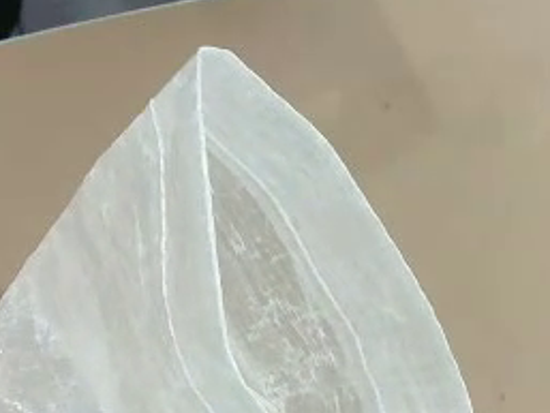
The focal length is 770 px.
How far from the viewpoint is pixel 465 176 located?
0.52m

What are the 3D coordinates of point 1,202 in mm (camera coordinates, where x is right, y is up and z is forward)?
(-137, 4, 371)

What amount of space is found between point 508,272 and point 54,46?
332 mm

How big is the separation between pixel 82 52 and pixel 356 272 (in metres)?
0.31

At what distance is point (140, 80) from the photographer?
0.43m

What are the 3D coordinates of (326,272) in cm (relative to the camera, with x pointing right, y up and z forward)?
(1.0, -1.2, 14.4)

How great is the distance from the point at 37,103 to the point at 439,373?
0.31m

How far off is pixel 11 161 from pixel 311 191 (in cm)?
27.4

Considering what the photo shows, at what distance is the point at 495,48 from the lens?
0.56m

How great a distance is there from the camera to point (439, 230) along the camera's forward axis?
49.7 centimetres

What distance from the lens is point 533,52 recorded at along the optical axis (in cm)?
58.7

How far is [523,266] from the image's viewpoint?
530mm

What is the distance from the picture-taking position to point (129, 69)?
0.42 meters

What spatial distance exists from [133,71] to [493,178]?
26.2cm

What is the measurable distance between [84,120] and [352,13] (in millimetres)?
198

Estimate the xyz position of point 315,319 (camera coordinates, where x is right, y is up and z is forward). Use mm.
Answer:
(8, -21, 144)

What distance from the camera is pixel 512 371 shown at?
1.657 ft

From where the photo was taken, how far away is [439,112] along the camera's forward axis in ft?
1.71
